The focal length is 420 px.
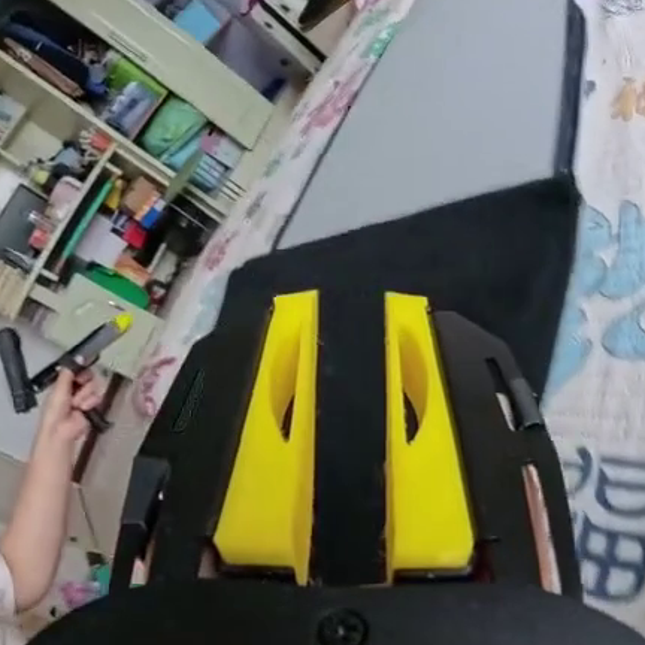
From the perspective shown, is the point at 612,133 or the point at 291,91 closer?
the point at 612,133

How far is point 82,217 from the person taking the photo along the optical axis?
2.652 m

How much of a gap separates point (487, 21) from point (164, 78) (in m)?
2.830

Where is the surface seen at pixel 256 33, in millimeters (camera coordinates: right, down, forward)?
(-599, -2431, 3033)

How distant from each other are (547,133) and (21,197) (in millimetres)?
3386

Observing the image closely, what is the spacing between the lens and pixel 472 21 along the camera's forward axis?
636 millimetres

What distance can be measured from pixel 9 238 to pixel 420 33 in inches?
119.79

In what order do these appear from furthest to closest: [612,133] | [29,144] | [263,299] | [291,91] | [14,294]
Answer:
[291,91] → [29,144] → [14,294] → [263,299] → [612,133]

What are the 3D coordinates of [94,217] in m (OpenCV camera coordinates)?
(-1.701, -0.763, 2.810)

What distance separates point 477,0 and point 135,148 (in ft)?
8.531

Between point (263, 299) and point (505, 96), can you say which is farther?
point (263, 299)

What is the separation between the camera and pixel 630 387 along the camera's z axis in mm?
239

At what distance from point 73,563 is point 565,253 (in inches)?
102.84

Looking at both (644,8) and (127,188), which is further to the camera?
(127,188)

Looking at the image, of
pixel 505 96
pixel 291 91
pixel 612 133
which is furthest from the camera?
pixel 291 91

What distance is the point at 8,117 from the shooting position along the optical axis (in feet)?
8.184

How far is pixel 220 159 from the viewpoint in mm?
3086

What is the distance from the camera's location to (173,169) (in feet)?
9.510

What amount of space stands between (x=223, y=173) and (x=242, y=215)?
2.333 metres

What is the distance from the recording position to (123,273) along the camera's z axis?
2960 millimetres

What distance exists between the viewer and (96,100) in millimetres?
2575

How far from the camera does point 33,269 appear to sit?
2340 mm

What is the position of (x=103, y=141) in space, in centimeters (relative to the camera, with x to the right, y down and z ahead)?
(-154.4, -124.2, 254.9)
